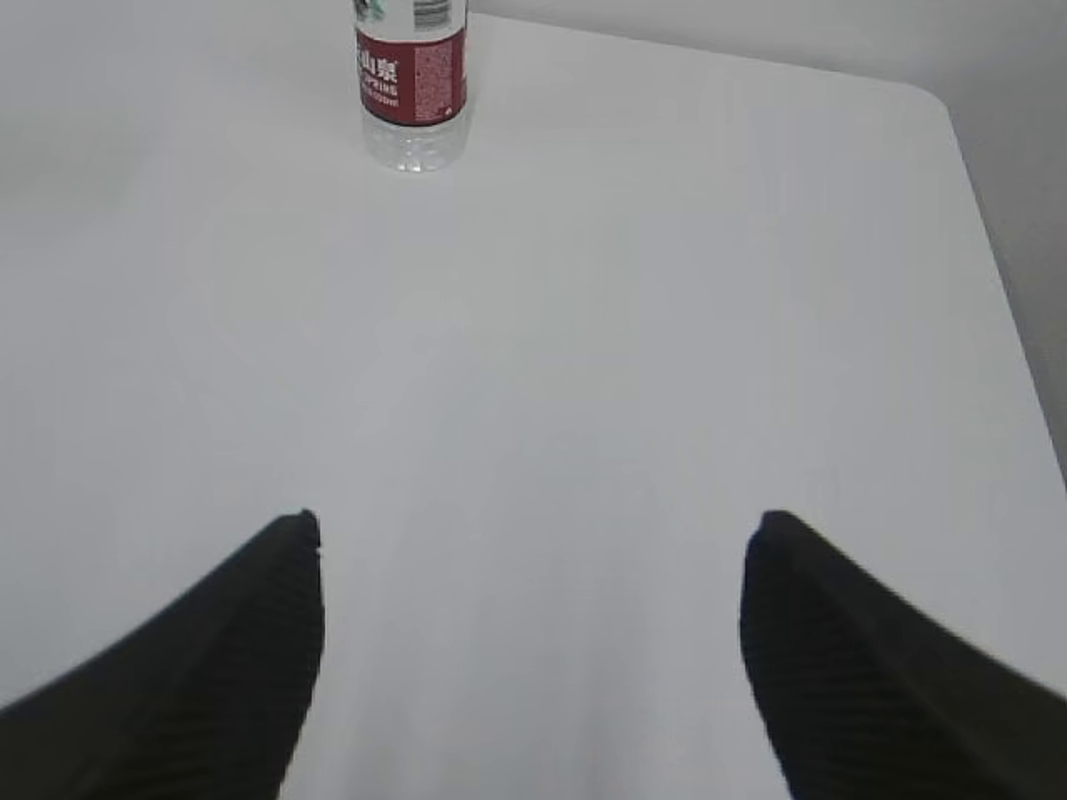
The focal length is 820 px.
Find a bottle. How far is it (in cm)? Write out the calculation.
Pixel: (409, 40)
Edges: (360, 85), (465, 85)
Span in the image = 465 − 360 = 105 px
Real span ≈ 6.0 cm
Distance = focal length × real span / span in the image = 820 × 6.0 / 105 = 46.9 cm
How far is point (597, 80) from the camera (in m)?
0.587
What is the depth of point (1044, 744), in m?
0.068
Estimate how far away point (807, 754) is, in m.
0.095
